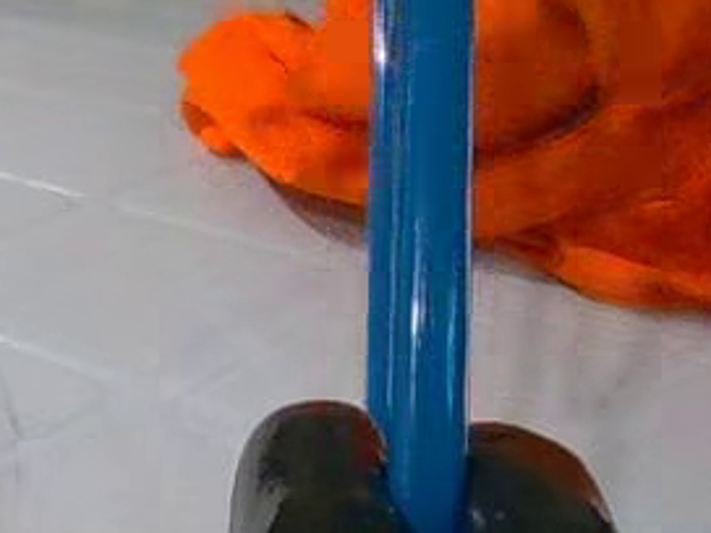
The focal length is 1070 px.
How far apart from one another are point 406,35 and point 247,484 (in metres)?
0.04

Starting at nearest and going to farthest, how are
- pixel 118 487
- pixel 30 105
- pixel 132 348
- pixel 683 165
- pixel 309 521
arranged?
1. pixel 309 521
2. pixel 118 487
3. pixel 132 348
4. pixel 683 165
5. pixel 30 105

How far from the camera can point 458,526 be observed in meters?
0.08

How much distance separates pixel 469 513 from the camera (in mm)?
79

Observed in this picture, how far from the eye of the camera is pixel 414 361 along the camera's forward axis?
0.280ft

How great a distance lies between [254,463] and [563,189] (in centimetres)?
29.3

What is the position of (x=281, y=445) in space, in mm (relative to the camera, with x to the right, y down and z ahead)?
(-6, 15, 87)

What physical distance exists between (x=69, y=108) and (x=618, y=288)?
294mm

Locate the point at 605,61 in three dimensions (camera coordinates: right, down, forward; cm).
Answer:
(8.0, -6.5, 35.4)

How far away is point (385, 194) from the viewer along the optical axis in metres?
0.09

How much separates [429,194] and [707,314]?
28.0 centimetres

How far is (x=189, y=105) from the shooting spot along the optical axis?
1.656 ft

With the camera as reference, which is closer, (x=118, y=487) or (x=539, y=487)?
(x=539, y=487)

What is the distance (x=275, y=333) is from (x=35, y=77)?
31.9 cm

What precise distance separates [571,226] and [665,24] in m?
0.07

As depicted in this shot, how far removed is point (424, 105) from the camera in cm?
9.4

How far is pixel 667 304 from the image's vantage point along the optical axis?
35.3cm

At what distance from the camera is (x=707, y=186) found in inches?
14.44

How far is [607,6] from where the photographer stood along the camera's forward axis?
0.35 m

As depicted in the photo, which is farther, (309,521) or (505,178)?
(505,178)

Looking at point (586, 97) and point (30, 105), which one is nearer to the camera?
point (586, 97)

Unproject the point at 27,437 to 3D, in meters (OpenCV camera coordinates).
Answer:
(-0.079, 0.041, 0.252)

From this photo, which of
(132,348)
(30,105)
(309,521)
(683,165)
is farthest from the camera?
(30,105)
